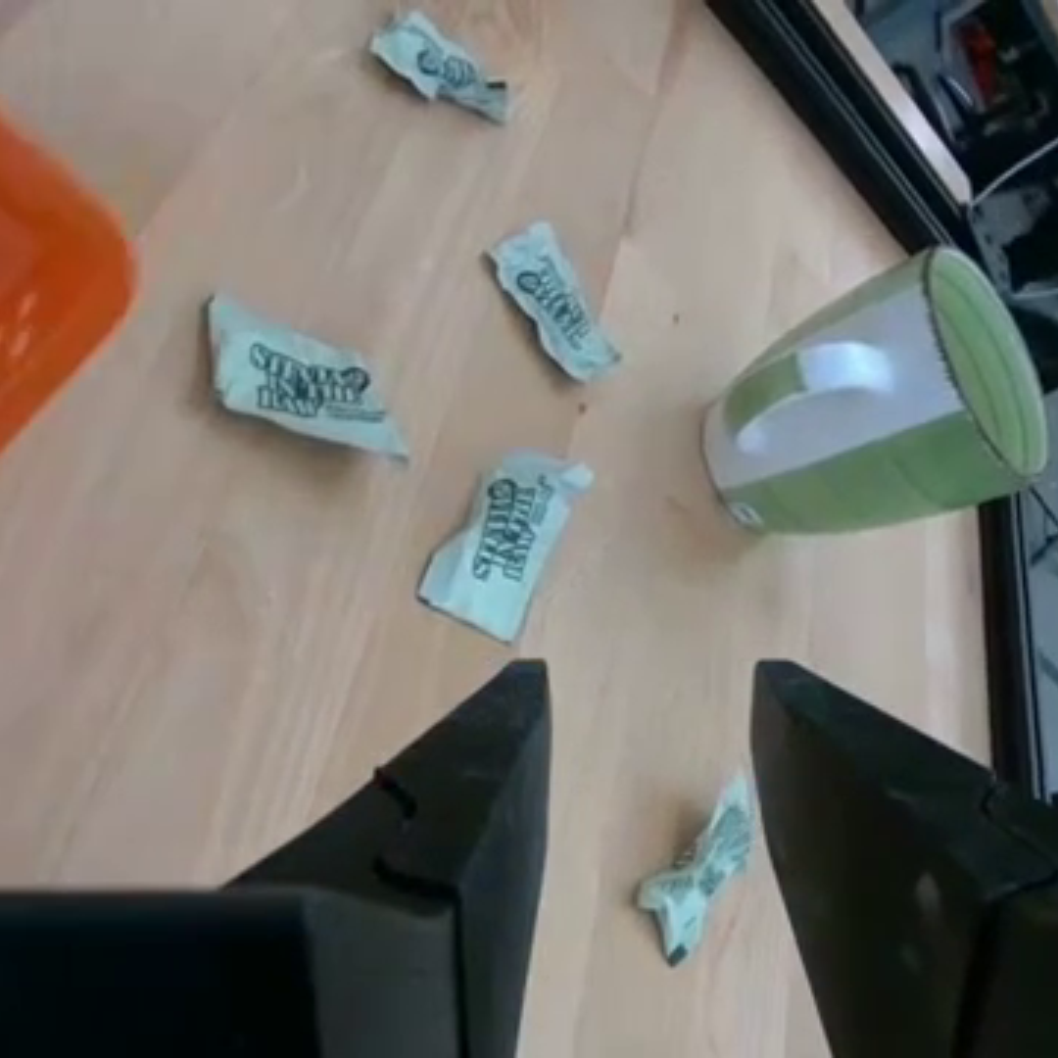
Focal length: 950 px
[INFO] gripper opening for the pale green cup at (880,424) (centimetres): 7.9
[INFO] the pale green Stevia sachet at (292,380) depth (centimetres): 24.2
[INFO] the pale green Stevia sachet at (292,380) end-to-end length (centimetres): 4.7
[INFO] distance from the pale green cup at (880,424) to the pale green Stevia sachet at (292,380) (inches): 7.2
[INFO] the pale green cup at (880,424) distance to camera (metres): 0.305
